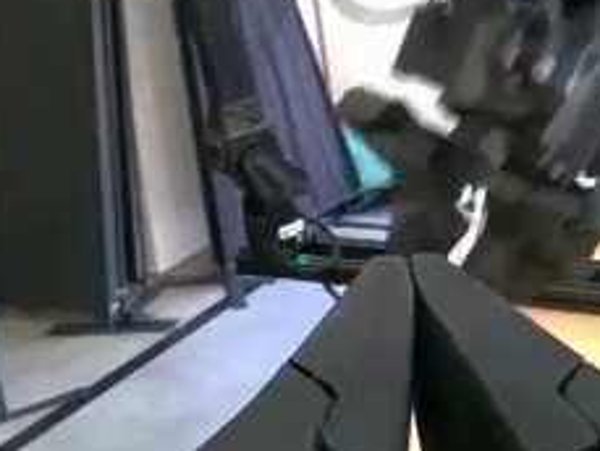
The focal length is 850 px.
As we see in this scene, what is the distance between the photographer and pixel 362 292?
0.300 ft

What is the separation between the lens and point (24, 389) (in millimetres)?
2495

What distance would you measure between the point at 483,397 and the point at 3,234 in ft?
10.107

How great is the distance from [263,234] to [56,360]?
1952 mm

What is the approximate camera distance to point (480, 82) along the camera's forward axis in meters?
0.338

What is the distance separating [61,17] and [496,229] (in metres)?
2.617

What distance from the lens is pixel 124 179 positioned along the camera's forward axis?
2.891 meters

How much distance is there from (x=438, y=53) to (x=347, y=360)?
284 mm

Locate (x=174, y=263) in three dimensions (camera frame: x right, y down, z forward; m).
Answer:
(-0.461, 0.133, 3.196)

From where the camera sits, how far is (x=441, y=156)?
0.372 meters

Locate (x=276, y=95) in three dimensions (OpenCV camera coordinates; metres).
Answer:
(-0.086, -0.494, 3.185)

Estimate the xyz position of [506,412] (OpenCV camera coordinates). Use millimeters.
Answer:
(16, 14, 66)

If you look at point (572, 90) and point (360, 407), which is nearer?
point (360, 407)

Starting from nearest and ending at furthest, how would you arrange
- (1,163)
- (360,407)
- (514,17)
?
(360,407) < (514,17) < (1,163)

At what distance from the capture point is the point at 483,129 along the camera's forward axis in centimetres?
35.2

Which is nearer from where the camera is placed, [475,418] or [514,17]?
[475,418]

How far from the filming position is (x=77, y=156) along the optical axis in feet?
9.214

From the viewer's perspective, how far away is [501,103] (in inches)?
13.47

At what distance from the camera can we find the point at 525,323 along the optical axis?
3.23 inches

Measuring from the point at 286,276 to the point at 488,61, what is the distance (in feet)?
1.840

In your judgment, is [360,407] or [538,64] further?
[538,64]

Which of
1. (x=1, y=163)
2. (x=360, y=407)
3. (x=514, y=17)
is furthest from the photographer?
(x=1, y=163)

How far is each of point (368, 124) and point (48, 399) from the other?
2.216m
